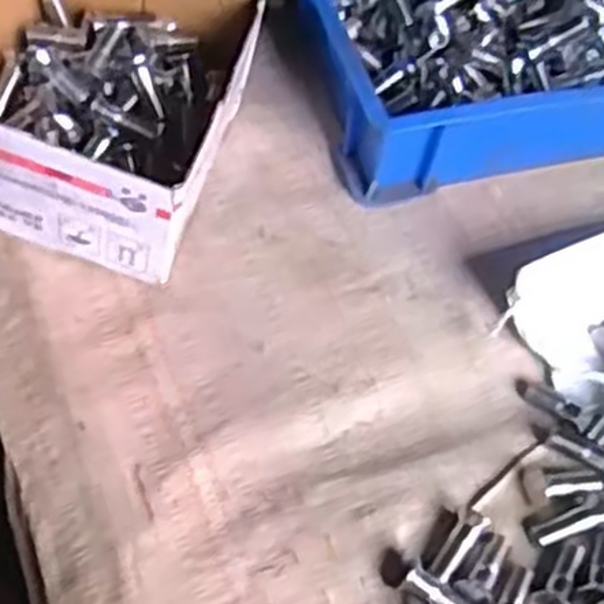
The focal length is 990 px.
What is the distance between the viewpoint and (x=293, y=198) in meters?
0.549

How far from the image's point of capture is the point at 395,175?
1.784 feet

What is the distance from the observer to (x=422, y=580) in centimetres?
43.4

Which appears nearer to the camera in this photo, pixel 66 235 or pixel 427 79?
pixel 66 235

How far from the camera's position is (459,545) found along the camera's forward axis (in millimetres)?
448

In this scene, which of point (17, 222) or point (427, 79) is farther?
point (427, 79)

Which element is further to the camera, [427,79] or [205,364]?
[427,79]

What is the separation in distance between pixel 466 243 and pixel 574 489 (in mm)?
147

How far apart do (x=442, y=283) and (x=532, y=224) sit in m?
0.072

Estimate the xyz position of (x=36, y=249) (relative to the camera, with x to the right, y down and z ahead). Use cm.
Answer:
(-13.6, -2.7, 49.9)

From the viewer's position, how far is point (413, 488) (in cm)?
46.8

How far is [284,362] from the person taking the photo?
1.618 feet

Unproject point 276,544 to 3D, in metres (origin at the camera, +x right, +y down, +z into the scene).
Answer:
(-0.011, 0.109, 0.445)

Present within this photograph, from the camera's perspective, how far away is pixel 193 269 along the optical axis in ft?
1.688

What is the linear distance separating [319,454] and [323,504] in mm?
28

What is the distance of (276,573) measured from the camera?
0.437 metres

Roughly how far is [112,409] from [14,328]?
0.065 m

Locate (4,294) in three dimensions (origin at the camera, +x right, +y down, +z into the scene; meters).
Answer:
(-0.148, -0.004, 0.488)

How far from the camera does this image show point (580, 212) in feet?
1.893

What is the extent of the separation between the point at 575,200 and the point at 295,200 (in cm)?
16.8

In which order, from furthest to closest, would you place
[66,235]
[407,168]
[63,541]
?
[407,168] → [66,235] → [63,541]

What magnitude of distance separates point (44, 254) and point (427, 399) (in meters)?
0.208

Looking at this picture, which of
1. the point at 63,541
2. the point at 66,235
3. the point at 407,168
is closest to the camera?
the point at 63,541
